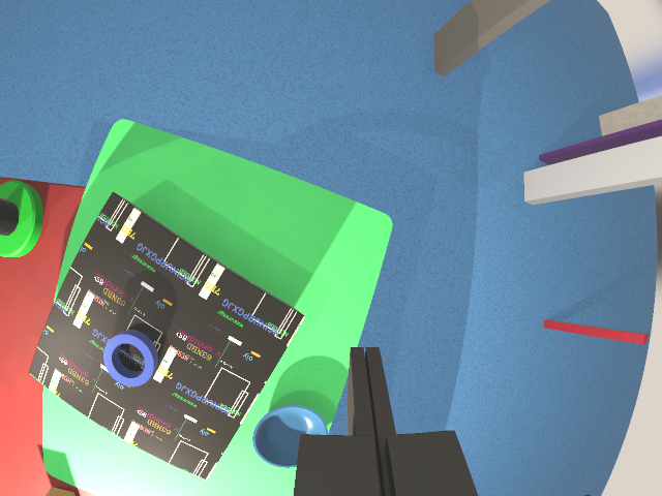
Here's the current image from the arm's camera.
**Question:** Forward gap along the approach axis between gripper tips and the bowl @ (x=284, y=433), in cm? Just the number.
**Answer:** 18.3

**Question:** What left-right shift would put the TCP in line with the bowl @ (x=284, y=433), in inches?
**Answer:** 2.7 left

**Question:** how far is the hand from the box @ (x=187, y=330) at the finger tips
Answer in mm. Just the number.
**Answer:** 220

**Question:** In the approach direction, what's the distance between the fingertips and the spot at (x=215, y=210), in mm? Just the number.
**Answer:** 251

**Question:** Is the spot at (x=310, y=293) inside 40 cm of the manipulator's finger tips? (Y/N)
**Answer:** Y

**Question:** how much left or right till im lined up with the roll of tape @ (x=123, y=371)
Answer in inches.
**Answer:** 7.7 left

